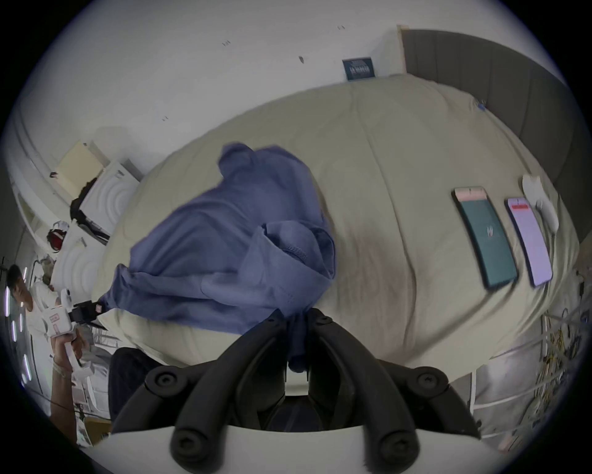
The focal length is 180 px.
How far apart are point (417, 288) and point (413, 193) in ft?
0.473

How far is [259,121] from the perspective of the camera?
58.6cm

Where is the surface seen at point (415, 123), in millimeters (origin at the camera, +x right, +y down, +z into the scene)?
(283, -268, 294)

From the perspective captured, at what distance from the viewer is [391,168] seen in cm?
25.8

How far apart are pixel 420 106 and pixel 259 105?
0.905m

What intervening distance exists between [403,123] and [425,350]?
445 millimetres

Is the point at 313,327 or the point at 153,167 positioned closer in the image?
the point at 313,327

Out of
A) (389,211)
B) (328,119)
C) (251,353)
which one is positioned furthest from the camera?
(328,119)

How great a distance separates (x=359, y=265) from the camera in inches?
7.93

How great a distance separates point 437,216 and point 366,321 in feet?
0.568

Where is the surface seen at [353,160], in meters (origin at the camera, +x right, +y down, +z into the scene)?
(0.106, -0.142, 0.293)

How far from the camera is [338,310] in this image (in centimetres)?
18.4

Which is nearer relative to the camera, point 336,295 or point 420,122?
point 336,295

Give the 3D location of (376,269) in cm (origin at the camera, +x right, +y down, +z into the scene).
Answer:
(9.6, 3.8, 19.3)

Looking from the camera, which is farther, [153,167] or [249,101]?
[153,167]

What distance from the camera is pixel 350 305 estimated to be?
0.183 m

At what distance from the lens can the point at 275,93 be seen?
31.93 inches

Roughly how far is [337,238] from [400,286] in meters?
0.101

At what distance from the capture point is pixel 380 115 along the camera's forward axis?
347 millimetres

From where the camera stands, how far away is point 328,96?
0.540m

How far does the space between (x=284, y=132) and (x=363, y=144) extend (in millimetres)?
243

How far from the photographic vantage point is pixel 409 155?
0.257 metres

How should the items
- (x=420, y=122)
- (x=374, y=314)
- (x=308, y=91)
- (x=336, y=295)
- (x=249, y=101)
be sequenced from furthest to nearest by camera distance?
1. (x=249, y=101)
2. (x=308, y=91)
3. (x=420, y=122)
4. (x=336, y=295)
5. (x=374, y=314)
